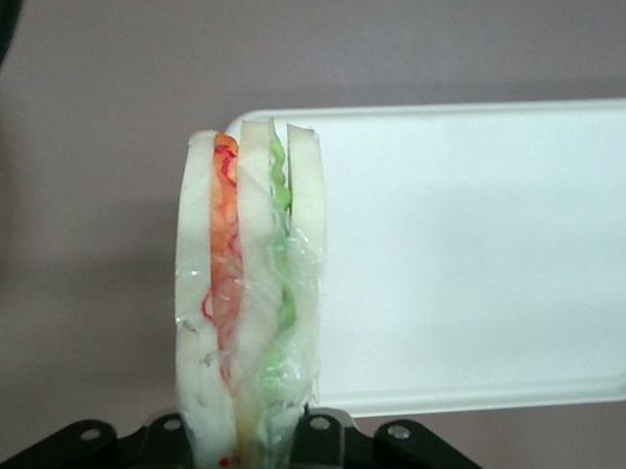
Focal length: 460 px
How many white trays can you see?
One
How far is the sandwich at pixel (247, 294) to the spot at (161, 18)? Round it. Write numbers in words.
thirty-one centimetres
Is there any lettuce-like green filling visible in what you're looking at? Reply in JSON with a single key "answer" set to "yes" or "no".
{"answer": "yes"}
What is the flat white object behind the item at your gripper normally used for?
Holding or carrying items
